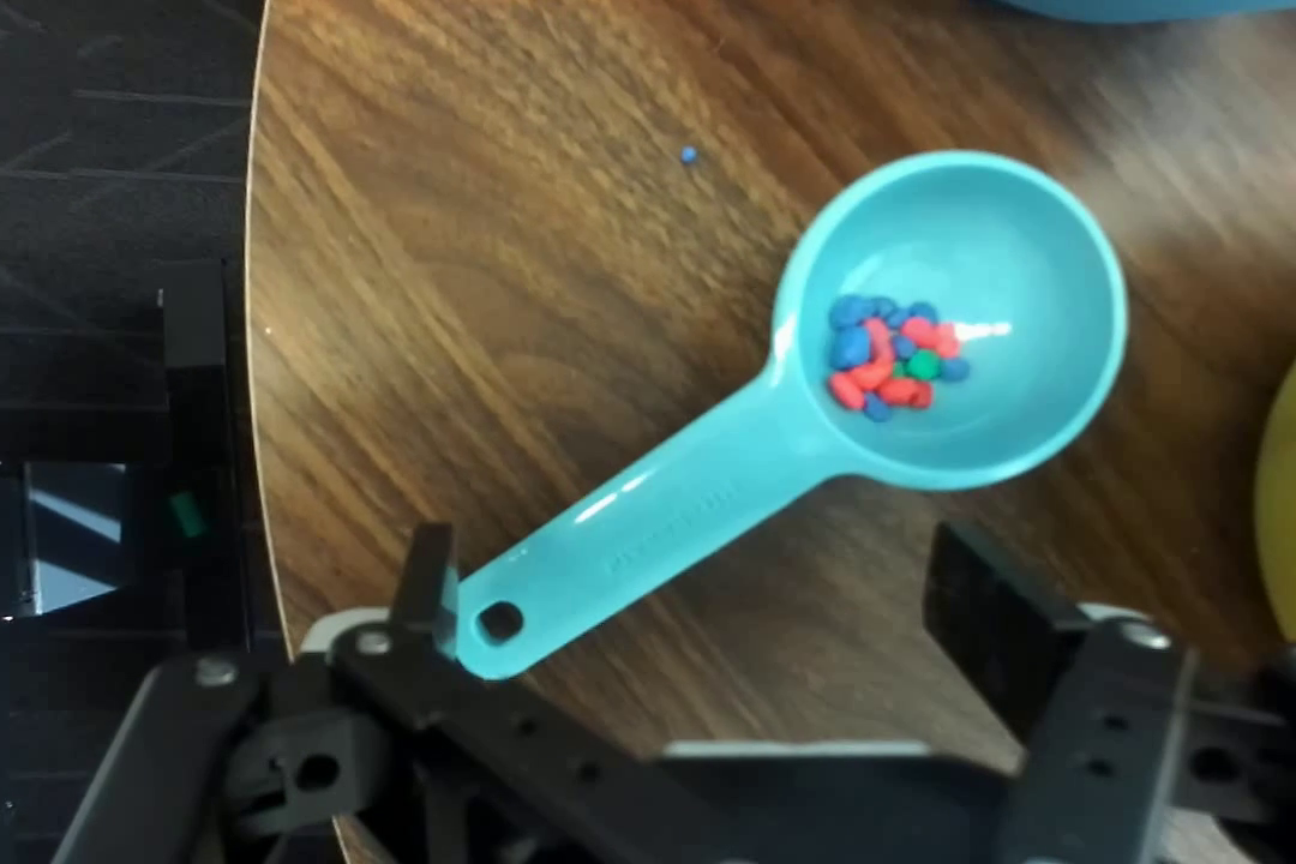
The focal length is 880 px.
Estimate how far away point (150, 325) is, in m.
1.137
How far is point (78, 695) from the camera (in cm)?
112.3
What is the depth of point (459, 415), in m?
0.189
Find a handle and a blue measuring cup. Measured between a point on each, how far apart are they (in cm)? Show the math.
Handle: pixel (749, 457), depth ≈ 17.6 cm
Blue measuring cup: pixel (957, 232), depth ≈ 18.1 cm
Gap in the image plane ≈ 6.4 cm
Depth gap = 18.1 - 17.6 = 0.5 cm
Straight-line distance = sqrt(gap in the image plane^2 + depth gap^2) = sqrt(6.4^2 + 0.5^2) = 6.4 cm
